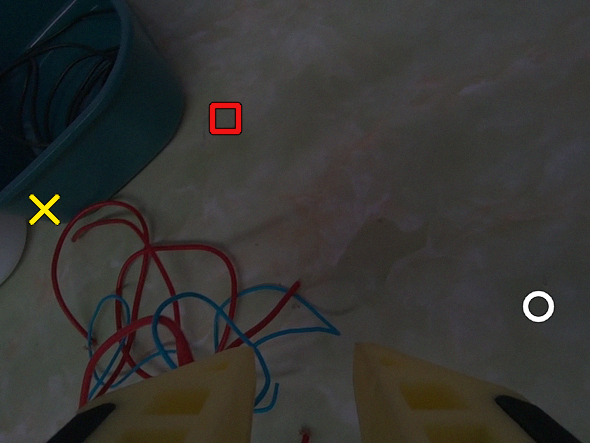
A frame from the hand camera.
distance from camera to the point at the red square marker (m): 0.239
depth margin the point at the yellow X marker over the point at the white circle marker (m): 0.078
